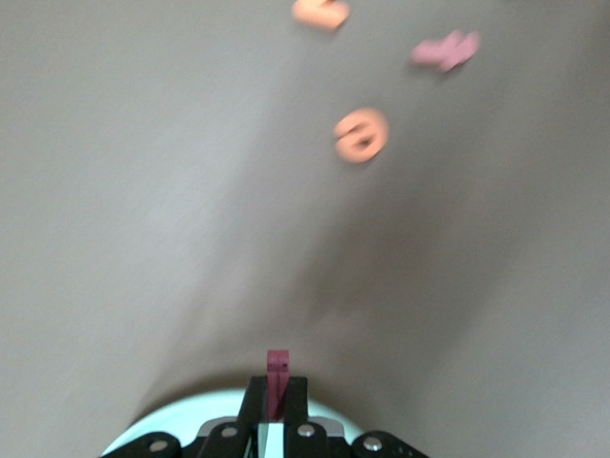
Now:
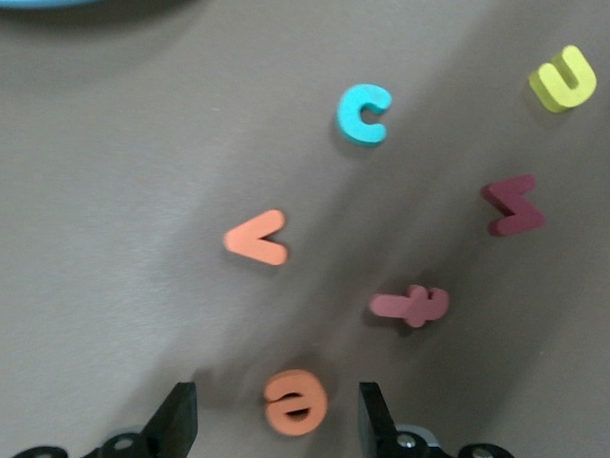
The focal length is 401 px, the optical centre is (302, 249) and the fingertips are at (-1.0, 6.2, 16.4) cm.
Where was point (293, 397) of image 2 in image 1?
[360, 128]
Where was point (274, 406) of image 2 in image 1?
[343, 141]
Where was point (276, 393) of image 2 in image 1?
[344, 129]
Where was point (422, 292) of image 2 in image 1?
[458, 34]
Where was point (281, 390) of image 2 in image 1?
[350, 123]
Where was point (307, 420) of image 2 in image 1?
[373, 144]
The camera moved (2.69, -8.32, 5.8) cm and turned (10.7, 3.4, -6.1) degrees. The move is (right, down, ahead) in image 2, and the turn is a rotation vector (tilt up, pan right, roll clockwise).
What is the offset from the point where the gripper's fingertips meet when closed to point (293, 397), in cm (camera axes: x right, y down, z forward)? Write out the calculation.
In image 1: (360, 128)
Lens distortion: small
Corrected for the turn = (360, 128) rotated by (-10.7, -3.4, 6.1) degrees = (342, 212)
Shift in y = 212 − 397 = -185 px
Pixels from centre = 212 − 249 = -37 px
Depth = (focal length × move down − pixels from centre × move ahead) / shift = (401 × (-8.32) − (-37) × 5.8) / (-185) = (-3336.32 − (-214.6)) / (-185) = -3121.72 / (-185) = 16.9 cm
Right of the camera = (x − centre x) × depth / focal length = (293 − 302) × 16.9 / 401 = -0.4 cm
Down from the camera = (y − centre y) × depth / focal length = (397 − 249) × 16.9 / 401 = 6.2 cm
Offset = (right, down, depth) − fingertips = (-0.4, 6.2, 16.9) − (-1.0, 6.2, 16.4) = (0.6, 0.0, 0.5) cm
Would closing now pinch that exact spot? yes
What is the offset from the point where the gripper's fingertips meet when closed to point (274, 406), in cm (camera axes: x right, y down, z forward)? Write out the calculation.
In image 1: (343, 141)
Lens distortion: small
Corrected for the turn = (343, 141) rotated by (-10.7, -3.4, 6.1) degrees = (325, 222)
Shift in y = 222 − 406 = -184 px
Pixels from centre = 222 − 249 = -27 px
Depth = (focal length × move down − pixels from centre × move ahead) / shift = (401 × (-8.32) − (-27) × 5.8) / (-184) = (-3336.32 − (-156.6)) / (-184) = -3179.72 / (-184) = 17.3 cm
Right of the camera = (x − centre x) × depth / focal length = (274 − 302) × 17.3 / 401 = -1.2 cm
Down from the camera = (y − centre y) × depth / focal length = (406 − 249) × 17.3 / 401 = 6.8 cm
Offset = (right, down, depth) − fingertips = (-1.2, 6.8, 17.3) − (-1.0, 6.2, 16.4) = (-0.2, 0.6, 0.9) cm
Would closing now pinch that exact spot? maybe
